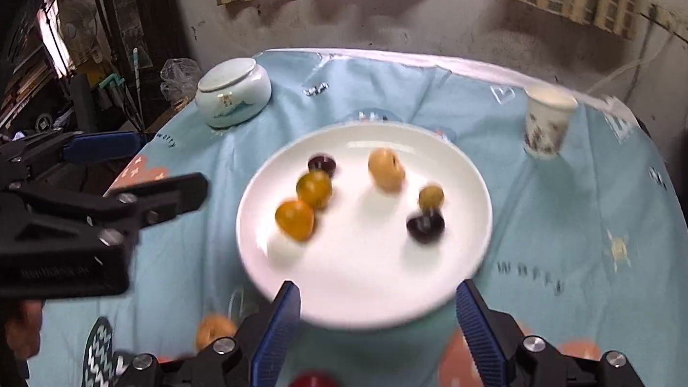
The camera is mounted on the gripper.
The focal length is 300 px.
Of the dark fruit seen at <425, 226> and the plate seen at <360, 273>, the smaller one in real life is the dark fruit.
camera-frame move from the plate seen at <360, 273> to the dark fruit seen at <425, 226>: 5.9 cm to the right, 4.3 cm up and 0.1 cm back
